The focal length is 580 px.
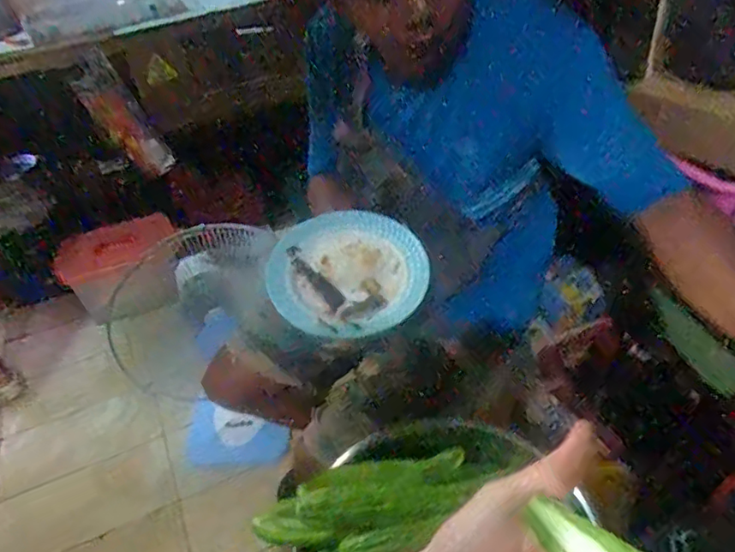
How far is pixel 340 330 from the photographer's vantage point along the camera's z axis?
2.155 feet

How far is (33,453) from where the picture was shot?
55.34 inches

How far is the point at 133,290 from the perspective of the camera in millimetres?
1406

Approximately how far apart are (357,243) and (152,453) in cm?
92.1

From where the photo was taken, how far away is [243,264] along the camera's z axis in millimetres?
1214

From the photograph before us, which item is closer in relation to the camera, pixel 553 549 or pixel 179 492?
pixel 553 549

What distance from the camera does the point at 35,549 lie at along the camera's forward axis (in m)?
1.244

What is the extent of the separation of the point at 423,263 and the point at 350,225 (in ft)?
0.371

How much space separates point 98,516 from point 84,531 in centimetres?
3.9

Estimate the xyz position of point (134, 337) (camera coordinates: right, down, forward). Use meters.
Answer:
(-0.595, 0.156, 1.466)

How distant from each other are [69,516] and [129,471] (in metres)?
0.151

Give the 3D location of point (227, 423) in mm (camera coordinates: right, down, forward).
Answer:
(-326, 344, 1340)

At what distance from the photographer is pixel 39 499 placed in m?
1.335

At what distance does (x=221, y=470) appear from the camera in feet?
4.351

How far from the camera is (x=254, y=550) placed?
3.846 feet

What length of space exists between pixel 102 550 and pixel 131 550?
0.198 feet

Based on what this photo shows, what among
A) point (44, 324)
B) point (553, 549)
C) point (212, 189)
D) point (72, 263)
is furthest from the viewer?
point (44, 324)

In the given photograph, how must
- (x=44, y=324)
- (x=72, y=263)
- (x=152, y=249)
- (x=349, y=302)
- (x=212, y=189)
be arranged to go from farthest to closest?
1. (x=44, y=324)
2. (x=72, y=263)
3. (x=152, y=249)
4. (x=212, y=189)
5. (x=349, y=302)

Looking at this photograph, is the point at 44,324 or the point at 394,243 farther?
the point at 44,324

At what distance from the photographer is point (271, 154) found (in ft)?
3.028

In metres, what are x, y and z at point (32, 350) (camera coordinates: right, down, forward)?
(-0.884, 0.196, 1.520)

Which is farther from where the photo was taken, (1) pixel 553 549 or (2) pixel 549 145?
(2) pixel 549 145

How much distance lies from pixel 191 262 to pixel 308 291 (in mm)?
587
